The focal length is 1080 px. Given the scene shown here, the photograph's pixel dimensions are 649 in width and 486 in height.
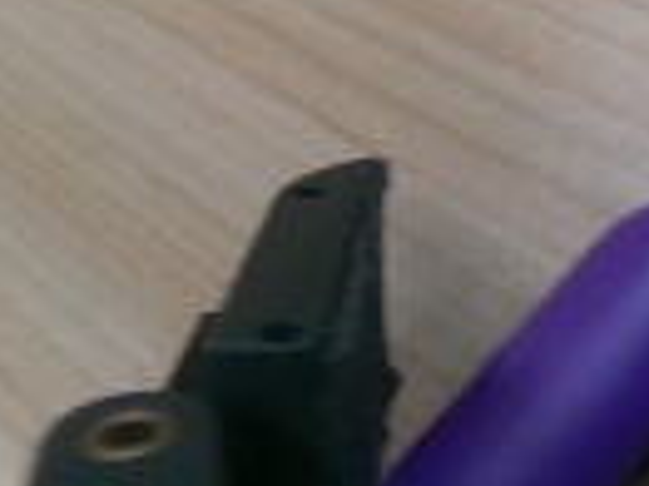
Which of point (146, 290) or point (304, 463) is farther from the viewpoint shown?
point (146, 290)

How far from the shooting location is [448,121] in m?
0.121

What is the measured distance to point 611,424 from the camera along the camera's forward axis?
0.277 feet

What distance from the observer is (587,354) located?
8.2 centimetres

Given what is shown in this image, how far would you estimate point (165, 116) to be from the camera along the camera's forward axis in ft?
0.411

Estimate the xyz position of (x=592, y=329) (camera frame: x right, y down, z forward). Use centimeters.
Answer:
(2.1, 0.7, 8.3)

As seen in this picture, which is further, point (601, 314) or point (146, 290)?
point (146, 290)

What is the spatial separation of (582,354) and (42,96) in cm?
7.4

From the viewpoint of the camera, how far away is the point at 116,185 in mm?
123

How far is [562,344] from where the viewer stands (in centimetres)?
8.3

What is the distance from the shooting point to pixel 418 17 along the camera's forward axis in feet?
0.413

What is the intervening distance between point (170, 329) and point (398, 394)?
0.025 m

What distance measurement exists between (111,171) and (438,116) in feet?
0.121

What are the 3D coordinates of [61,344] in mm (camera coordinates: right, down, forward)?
(-27, 10, 118)

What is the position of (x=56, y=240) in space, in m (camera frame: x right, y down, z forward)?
(-0.028, 0.000, 0.122)

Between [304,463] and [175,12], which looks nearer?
[304,463]

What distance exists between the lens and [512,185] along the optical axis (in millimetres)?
117

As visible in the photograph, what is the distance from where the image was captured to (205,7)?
130mm
